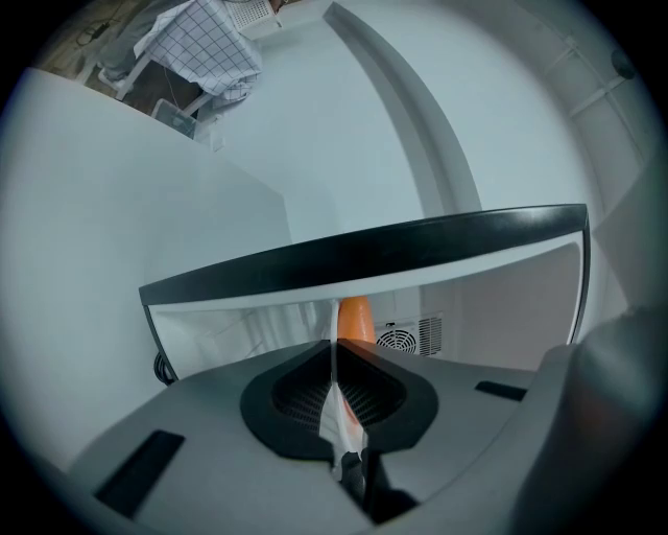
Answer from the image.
Q1. Determine whether point <342, 348> is positioned farther from the camera than point <436, 261>.
1: Yes
2: No
A1. 1

Q2. Determine whether point <327, 289> is positioned farther from the camera than point <378, 130>.
1: No
2: Yes
A2. 1

Q3. Determine whether point <249, 302> is positioned farther from the camera than point <435, 307>.
1: Yes
2: No
A3. 2

Q4. Distance between point <342, 348> and point <327, 289> please
1: 18.6 in
2: 4.3 in
3: 8.9 in
4: 2.1 in
A4. 4

Q5. what is distance of point <394, 333> to the camera
1: 10.6 in
2: 6.0 in
A5. 1

